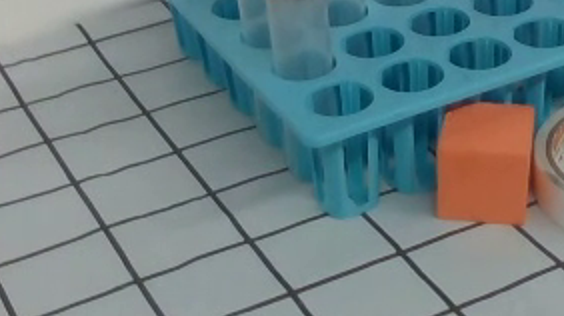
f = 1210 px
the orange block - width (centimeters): 4
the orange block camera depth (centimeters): 48
